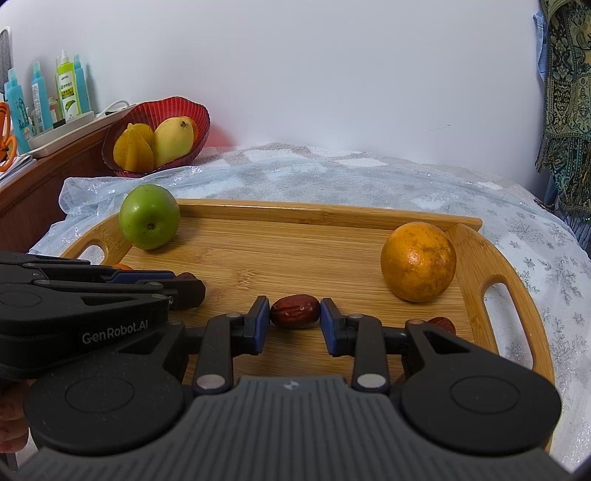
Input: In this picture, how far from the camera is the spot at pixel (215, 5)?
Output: 40.3 centimeters
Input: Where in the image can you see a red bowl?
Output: (200, 114)
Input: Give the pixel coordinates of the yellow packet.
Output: This image doesn't seem to have a yellow packet in it.
